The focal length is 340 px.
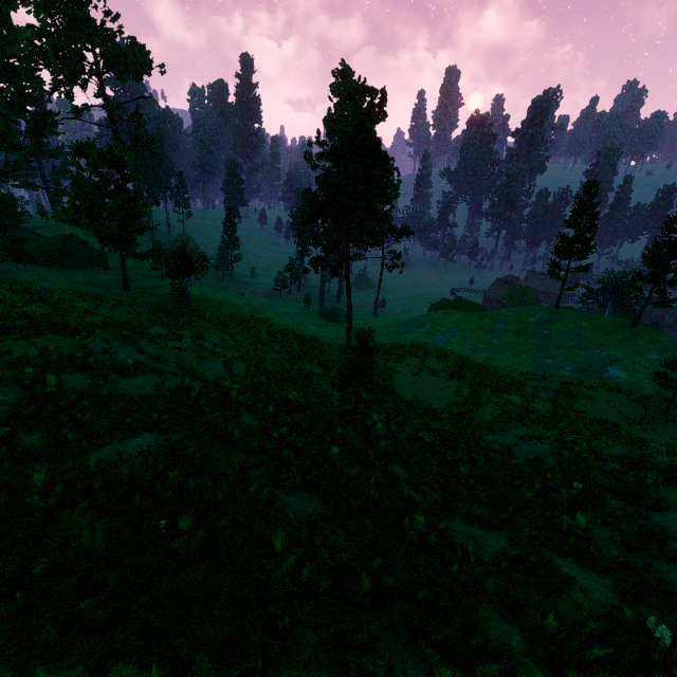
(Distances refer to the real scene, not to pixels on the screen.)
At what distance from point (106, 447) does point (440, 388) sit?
23.6 meters

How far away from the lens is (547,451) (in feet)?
42.6

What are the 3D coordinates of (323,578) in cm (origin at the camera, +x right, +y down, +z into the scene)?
(-22, 349, 493)

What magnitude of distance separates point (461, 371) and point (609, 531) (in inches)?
914

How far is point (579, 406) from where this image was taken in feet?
90.7

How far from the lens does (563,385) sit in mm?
31453

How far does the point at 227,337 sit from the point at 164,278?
3695 centimetres

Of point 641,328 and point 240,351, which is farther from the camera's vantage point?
point 641,328

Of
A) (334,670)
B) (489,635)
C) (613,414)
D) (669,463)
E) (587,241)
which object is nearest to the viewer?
(334,670)

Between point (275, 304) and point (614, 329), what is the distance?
173 feet

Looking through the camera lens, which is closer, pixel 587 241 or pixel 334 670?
pixel 334 670

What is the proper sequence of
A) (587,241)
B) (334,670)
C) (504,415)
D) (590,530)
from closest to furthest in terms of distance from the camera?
(334,670)
(590,530)
(504,415)
(587,241)

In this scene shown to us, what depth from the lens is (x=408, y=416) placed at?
2038 centimetres

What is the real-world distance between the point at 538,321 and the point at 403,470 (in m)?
43.8

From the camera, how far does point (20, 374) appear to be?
959 cm

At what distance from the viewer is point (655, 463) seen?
12234 millimetres

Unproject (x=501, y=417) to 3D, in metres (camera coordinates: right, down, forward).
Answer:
(10.31, 4.97, 21.36)

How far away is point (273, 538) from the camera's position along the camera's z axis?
500 cm

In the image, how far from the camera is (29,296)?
75.7ft

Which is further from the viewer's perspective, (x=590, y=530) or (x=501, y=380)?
(x=501, y=380)

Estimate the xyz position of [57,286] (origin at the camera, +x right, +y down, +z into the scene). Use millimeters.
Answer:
(-26148, -4875, 31516)

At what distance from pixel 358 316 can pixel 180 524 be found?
65.0 meters

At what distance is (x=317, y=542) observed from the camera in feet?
18.4
